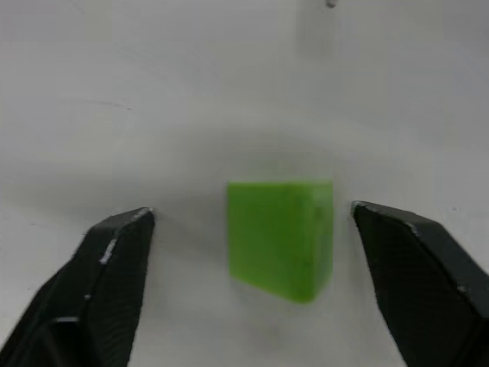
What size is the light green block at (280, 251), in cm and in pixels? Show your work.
Actual size ≈ 2.9 cm
Endpoints: (280, 183), (280, 294)
Size in the image = 294 − 183 = 111 px
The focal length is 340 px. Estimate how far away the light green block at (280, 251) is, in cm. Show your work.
Distance from the camera = focal length × actual size ÷ size in the image = 340 × 2.9 ÷ 111 = 8.9 cm
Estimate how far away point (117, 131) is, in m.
0.102
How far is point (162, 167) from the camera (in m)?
0.102
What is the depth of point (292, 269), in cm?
8.5
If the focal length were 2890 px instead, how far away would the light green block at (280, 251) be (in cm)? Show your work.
Distance from the camera = focal length × actual size ÷ size in the image = 2890 × 2.9 ÷ 111 = 75.5 cm
